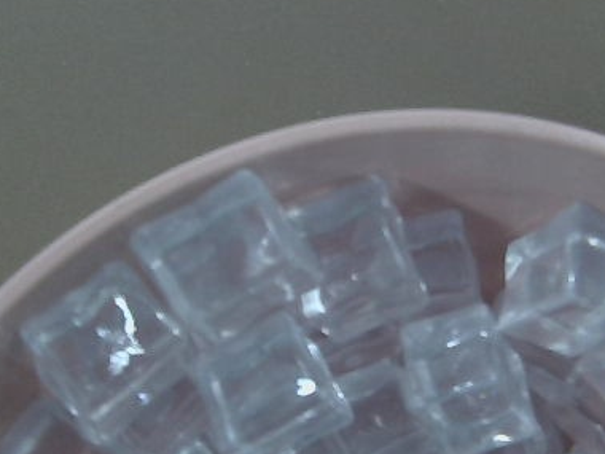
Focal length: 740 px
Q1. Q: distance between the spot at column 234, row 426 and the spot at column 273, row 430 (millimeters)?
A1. About 7 millimetres, straight-line.

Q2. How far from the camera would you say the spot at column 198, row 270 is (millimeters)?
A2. Roughly 132 millimetres.

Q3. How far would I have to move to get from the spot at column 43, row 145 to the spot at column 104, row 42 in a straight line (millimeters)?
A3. About 36 millimetres, straight-line.

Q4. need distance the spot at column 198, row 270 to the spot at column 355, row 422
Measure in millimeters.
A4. It comes to 48 millimetres.

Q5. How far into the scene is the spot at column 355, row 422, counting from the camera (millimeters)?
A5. It's 151 millimetres away.

